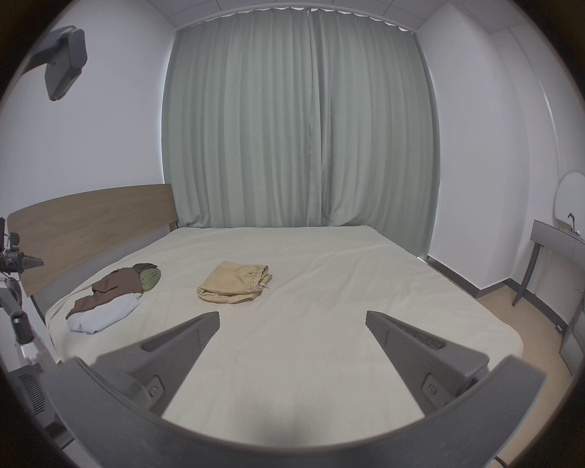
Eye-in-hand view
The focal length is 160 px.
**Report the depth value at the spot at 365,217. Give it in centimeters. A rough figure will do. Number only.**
145

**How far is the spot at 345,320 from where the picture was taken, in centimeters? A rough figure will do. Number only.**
42

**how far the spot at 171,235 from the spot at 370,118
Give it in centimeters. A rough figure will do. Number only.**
208

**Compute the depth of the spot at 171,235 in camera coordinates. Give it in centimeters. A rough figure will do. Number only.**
123

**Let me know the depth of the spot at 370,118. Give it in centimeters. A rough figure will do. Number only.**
112

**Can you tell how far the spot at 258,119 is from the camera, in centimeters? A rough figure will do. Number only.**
119

